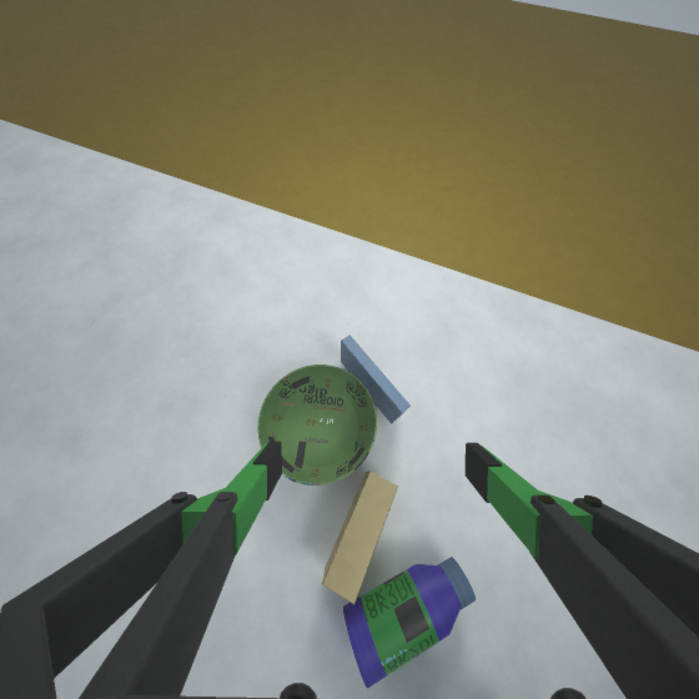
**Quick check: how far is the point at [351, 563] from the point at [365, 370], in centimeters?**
15.3

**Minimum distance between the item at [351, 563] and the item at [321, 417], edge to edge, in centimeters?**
0.9

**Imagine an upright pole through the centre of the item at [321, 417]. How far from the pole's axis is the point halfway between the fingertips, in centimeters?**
5.6

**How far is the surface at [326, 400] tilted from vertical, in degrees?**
90

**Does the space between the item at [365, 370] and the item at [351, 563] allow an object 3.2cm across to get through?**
Yep

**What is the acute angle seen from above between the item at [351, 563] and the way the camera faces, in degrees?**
23

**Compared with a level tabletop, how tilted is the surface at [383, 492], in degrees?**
0

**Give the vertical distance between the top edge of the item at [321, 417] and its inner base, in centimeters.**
3.3

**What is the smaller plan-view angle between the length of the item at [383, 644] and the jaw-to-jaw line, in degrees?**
24

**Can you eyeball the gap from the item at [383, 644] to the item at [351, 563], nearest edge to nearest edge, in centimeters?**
0.4

